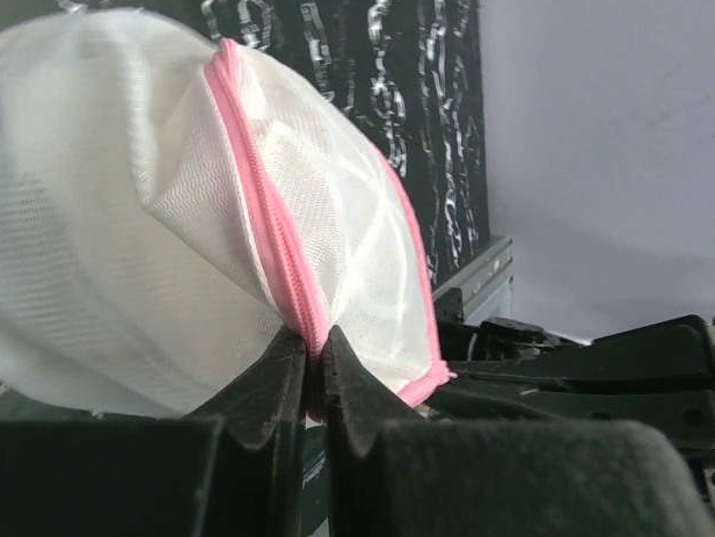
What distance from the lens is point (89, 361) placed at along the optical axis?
0.166 meters

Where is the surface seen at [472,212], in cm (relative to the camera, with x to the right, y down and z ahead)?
(14.2, -7.0, 63.9)

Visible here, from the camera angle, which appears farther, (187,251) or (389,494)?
(187,251)

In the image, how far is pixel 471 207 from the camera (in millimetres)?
633

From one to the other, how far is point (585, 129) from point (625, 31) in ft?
0.367

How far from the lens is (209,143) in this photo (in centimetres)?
12.5

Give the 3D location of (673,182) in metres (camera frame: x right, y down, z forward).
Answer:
(0.368, -0.100, 0.608)

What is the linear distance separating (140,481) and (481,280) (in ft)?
2.193

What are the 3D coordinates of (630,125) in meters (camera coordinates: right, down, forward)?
(0.322, -0.168, 0.612)

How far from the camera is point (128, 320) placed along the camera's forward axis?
154 mm

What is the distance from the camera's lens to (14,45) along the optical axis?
0.565 feet

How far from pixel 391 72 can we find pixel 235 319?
14.38 inches

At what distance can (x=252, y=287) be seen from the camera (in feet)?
0.417

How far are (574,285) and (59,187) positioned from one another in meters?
0.690

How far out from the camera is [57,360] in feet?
0.566

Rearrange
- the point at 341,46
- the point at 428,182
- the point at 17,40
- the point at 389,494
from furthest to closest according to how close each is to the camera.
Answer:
1. the point at 428,182
2. the point at 341,46
3. the point at 17,40
4. the point at 389,494

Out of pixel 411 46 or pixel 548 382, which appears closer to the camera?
pixel 548 382

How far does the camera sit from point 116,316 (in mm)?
154

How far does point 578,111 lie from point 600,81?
0.040m

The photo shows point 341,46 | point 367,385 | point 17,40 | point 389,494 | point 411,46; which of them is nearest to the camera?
point 389,494

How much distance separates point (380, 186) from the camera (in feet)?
0.568

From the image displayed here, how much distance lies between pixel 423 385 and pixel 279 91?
0.131 meters

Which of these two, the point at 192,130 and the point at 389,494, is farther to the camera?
the point at 192,130
